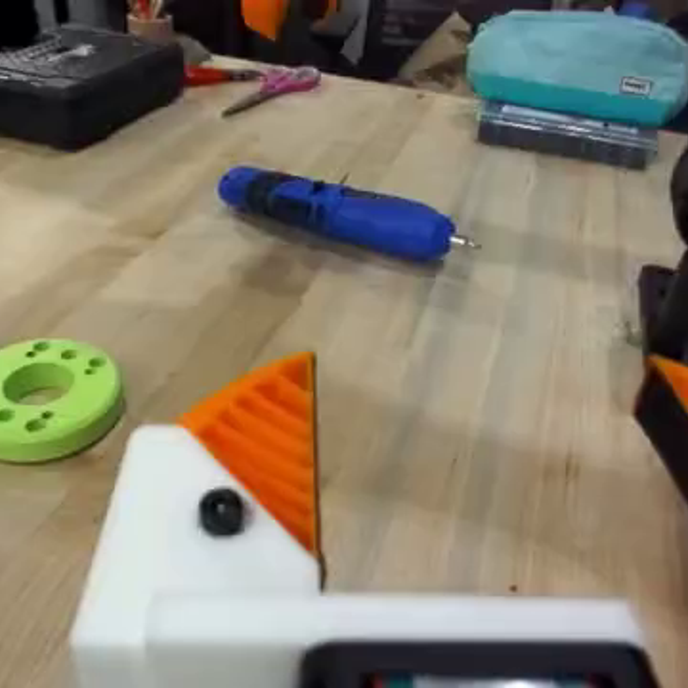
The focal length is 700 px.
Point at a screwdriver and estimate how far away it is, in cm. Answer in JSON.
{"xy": [331, 207], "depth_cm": 56.2}
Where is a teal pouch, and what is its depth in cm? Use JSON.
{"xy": [580, 60], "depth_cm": 74.0}
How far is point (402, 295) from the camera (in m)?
0.528
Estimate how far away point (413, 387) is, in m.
0.442
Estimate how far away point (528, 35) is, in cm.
76.5
